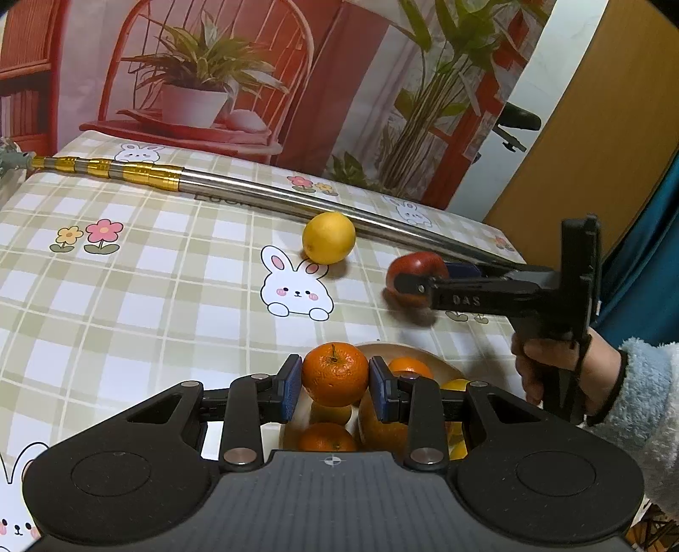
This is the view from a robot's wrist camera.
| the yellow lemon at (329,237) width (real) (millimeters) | 56 |
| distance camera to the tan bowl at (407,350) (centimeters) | 26.3 |
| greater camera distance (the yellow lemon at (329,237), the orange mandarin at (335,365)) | yellow lemon |
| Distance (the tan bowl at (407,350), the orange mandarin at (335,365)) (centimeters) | 13.9 |
